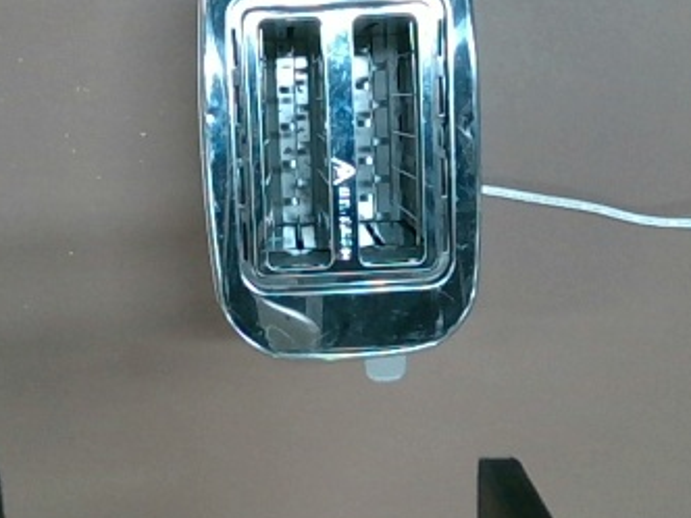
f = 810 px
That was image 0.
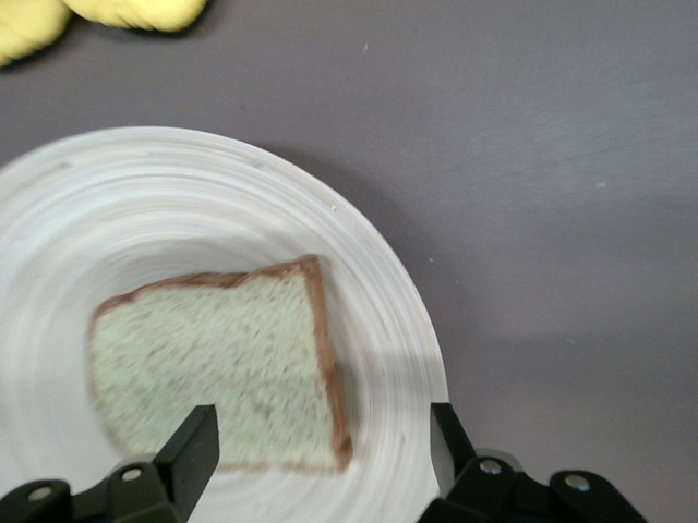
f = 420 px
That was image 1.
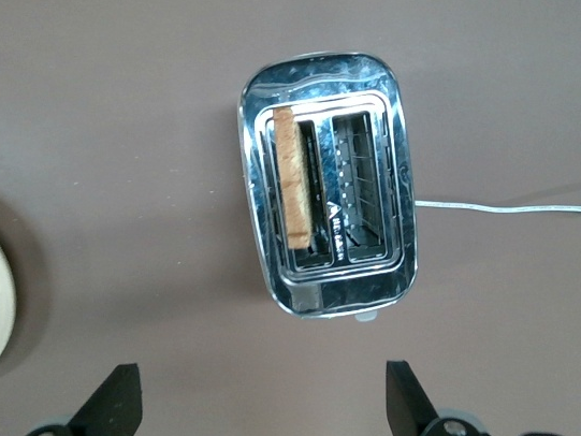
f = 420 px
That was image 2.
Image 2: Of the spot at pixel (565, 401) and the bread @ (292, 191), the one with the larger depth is the spot at pixel (565, 401).
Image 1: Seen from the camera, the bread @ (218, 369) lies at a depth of 21.9 centimetres.
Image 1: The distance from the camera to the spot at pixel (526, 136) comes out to 22.2 centimetres.
